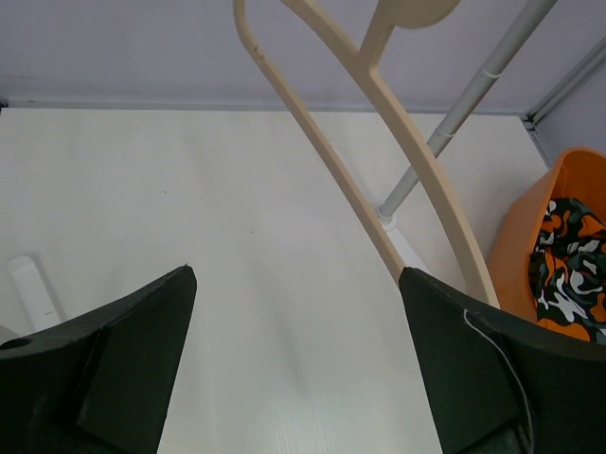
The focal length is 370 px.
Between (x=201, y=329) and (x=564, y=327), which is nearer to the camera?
(x=564, y=327)

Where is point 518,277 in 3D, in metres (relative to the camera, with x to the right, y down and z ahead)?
(0.289, 0.064, 0.495)

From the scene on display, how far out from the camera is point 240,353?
52.6 centimetres

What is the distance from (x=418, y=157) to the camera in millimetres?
228

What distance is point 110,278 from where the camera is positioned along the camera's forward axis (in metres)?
0.54

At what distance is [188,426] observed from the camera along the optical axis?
472mm

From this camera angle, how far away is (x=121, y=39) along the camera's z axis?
23.58 inches

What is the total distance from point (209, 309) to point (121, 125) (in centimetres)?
38.6

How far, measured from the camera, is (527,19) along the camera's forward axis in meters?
0.32

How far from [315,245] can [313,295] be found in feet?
0.29

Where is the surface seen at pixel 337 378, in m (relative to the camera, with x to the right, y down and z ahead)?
(0.048, 0.217, 0.537)

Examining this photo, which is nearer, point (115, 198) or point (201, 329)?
point (201, 329)

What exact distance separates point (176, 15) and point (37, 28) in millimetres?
211

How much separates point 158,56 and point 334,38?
18.99 inches

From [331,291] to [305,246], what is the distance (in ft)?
0.29

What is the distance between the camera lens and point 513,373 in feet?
0.22

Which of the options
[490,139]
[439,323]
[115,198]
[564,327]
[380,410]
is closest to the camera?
[439,323]

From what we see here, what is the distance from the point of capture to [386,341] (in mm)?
578

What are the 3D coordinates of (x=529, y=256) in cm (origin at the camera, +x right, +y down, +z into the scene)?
(30.8, 3.6, 50.0)

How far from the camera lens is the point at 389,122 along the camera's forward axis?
244mm

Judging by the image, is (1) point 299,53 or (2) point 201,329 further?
(1) point 299,53

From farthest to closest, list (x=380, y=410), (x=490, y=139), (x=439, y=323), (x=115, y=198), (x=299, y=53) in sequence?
(x=490, y=139) > (x=299, y=53) > (x=115, y=198) > (x=380, y=410) > (x=439, y=323)

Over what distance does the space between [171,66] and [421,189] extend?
0.53 meters
